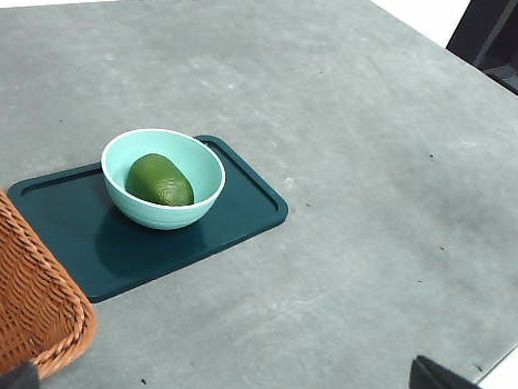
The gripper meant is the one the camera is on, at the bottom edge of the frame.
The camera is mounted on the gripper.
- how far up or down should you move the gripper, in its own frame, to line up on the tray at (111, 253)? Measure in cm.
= down by 10
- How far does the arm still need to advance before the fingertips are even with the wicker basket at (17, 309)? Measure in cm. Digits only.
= 25
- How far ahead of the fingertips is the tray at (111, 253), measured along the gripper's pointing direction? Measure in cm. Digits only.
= 34
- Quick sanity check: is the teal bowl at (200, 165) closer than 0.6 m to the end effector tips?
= yes
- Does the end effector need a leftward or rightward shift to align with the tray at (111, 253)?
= left
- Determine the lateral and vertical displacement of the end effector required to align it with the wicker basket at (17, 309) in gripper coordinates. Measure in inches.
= left by 7, then down by 4
